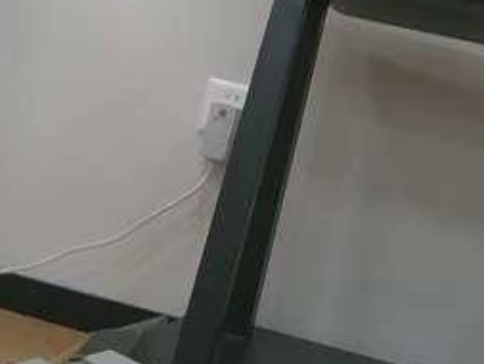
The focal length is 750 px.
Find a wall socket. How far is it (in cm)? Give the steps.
Position in the image: (222, 108)
Edge pixels: (207, 158), (229, 83)
Apparent span = √((229 − 207)² + (158 − 83)²) = 78 px
Real span ≈ 12.2 cm
Depth = focal length × real span ÷ apparent span = 750 × 12.2 ÷ 78 = 117.3 cm
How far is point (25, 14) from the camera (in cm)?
119.5
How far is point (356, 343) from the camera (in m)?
1.14
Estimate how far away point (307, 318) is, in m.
1.15
